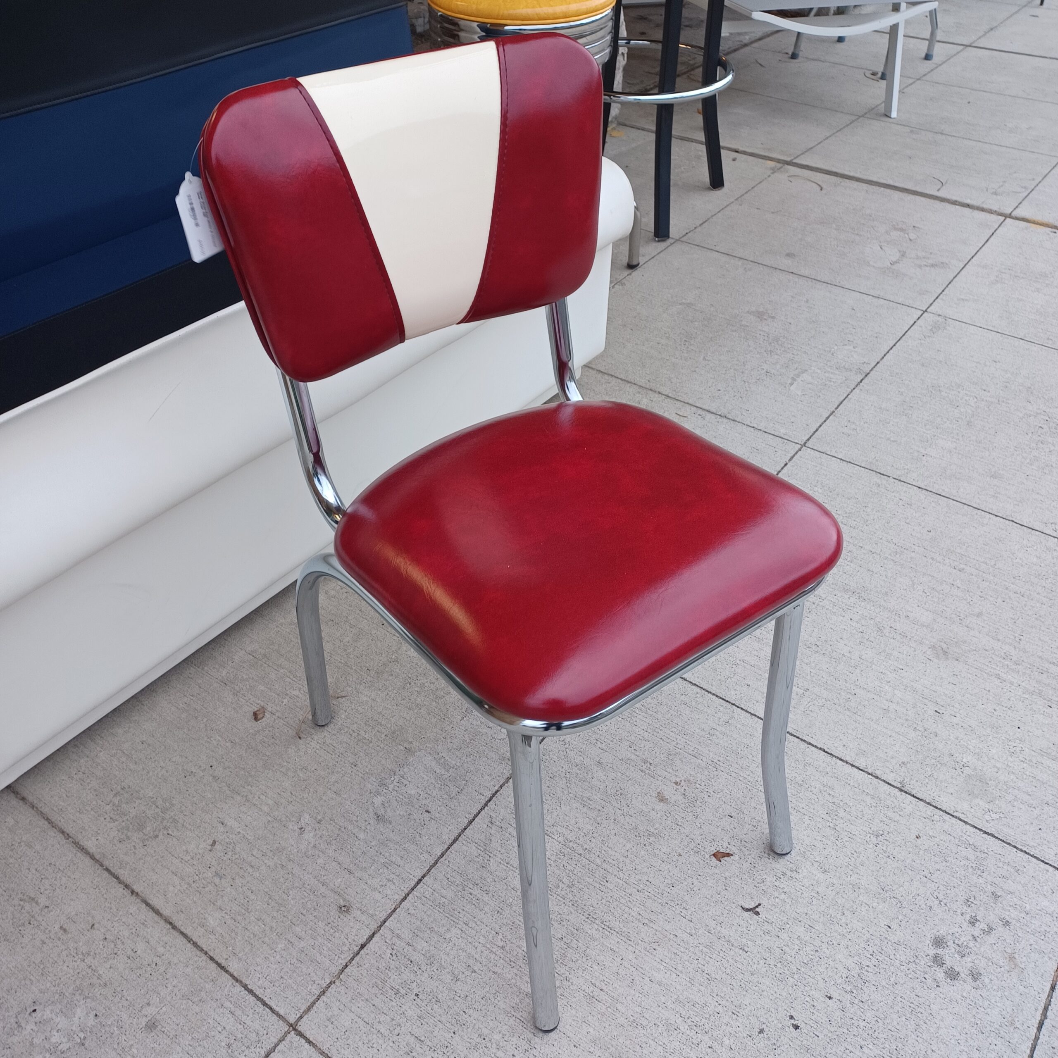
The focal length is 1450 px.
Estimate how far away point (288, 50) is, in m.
1.94
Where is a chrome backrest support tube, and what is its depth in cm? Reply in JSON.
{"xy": [311, 449], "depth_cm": 154.9}
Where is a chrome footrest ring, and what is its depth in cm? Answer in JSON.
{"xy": [672, 95], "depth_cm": 278.0}
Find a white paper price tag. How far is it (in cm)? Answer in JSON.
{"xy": [197, 220], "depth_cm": 135.3}
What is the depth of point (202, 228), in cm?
135.9
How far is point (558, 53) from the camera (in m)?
1.48
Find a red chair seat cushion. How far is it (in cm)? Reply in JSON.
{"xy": [581, 554], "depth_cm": 142.0}
